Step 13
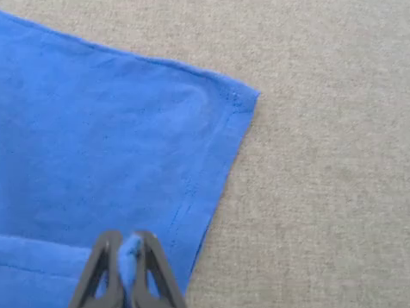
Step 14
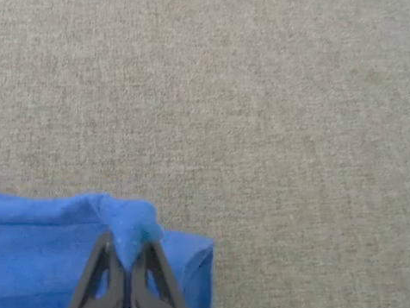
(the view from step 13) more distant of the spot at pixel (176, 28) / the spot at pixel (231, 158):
The spot at pixel (176, 28).
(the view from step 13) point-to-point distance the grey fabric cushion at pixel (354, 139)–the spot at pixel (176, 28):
137 millimetres.
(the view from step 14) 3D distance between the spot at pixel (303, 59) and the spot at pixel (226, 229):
103 millimetres.
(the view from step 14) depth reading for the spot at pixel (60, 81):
202 millimetres.
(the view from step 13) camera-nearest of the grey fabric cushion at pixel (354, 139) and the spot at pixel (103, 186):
The spot at pixel (103, 186).
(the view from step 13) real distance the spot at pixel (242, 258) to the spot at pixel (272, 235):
22 millimetres.
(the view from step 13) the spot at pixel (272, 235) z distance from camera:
232 millimetres.
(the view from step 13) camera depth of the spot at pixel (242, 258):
221 millimetres.
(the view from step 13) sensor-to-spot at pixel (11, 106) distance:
237 millimetres.
